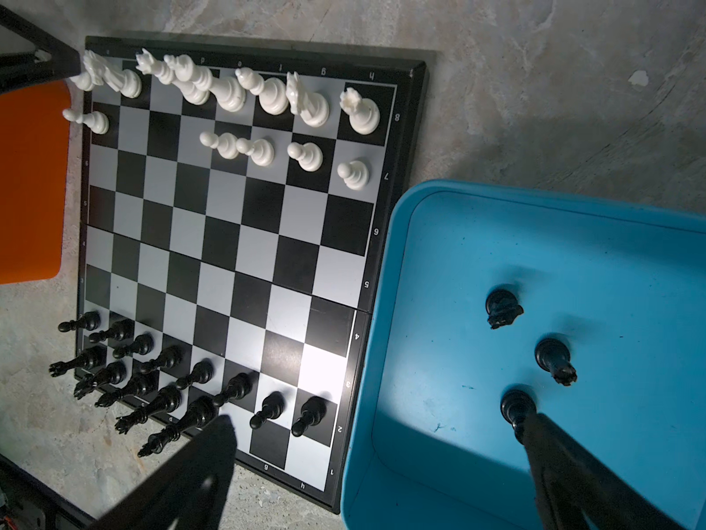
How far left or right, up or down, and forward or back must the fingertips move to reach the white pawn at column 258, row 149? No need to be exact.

7 centimeters to the left, then 6 centimeters up, then 14 centimeters forward

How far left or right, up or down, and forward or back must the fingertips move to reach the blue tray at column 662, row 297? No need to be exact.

15 centimeters to the right, then 0 centimeters up, then 7 centimeters forward

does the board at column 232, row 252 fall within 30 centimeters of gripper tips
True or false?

true

